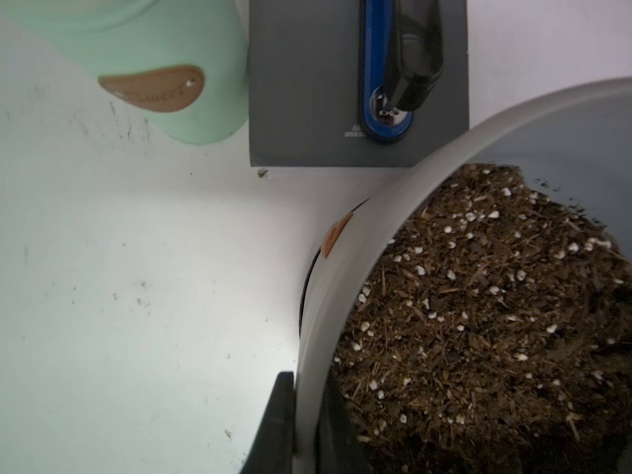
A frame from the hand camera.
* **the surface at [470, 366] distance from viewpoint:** 13.8 cm.
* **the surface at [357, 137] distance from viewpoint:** 20.4 cm.
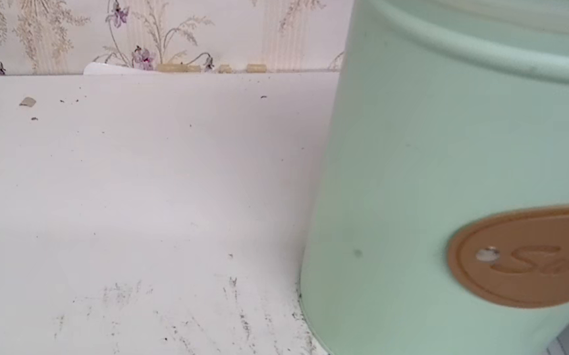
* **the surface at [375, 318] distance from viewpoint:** 18.0 cm.
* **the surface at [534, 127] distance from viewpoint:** 12.5 cm.
